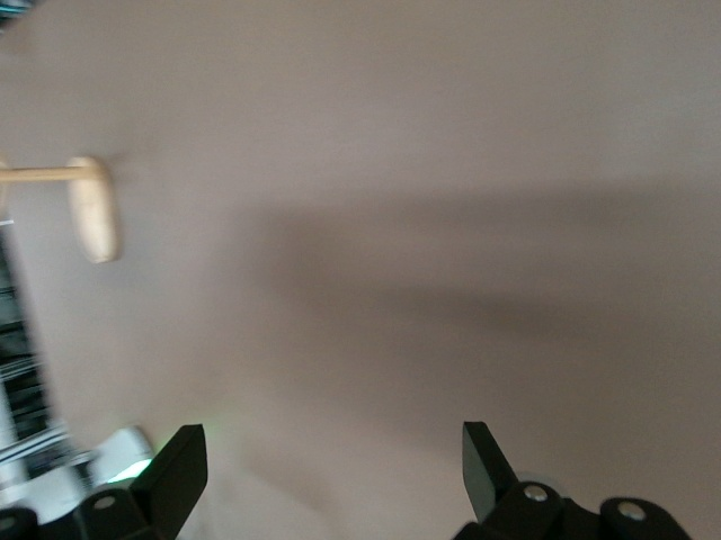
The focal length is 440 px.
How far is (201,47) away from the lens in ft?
1.887

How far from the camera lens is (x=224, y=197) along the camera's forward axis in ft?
2.030

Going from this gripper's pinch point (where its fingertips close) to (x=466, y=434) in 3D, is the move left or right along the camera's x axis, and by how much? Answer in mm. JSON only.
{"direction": "right", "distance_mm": 44}

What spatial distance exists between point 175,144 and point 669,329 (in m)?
0.663

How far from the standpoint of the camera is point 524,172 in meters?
0.360

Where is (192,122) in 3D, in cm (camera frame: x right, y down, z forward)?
(-24.6, -21.6, 62.3)

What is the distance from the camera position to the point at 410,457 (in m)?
0.515

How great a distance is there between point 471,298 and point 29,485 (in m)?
1.098

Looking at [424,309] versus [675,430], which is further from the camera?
[424,309]

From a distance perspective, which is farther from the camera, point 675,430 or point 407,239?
point 407,239

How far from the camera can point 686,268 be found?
1.009 feet

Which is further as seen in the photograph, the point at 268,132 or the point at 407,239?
the point at 268,132

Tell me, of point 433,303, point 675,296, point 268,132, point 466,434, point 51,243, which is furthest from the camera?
point 51,243

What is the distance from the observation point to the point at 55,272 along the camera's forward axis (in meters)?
1.154

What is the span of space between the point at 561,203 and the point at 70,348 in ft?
4.457

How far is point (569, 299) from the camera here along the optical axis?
1.188ft

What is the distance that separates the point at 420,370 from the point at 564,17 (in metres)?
0.346

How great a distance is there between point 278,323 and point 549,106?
429 mm

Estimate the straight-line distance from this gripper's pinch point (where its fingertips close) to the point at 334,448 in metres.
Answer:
0.474

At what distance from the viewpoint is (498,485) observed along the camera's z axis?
0.113 metres

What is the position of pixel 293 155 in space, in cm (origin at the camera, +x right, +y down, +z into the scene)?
(-8.3, -13.8, 51.7)

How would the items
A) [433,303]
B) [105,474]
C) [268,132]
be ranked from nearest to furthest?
[433,303]
[268,132]
[105,474]

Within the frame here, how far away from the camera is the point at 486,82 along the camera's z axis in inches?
14.22

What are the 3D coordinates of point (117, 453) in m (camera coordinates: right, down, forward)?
(-0.606, 0.450, 1.065)

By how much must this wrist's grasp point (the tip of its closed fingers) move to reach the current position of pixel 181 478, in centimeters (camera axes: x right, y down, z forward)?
(-4.3, 0.2, -3.4)

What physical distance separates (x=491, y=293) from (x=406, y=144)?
0.536 ft

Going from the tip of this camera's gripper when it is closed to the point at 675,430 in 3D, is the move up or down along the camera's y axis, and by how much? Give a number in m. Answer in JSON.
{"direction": "down", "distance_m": 0.064}
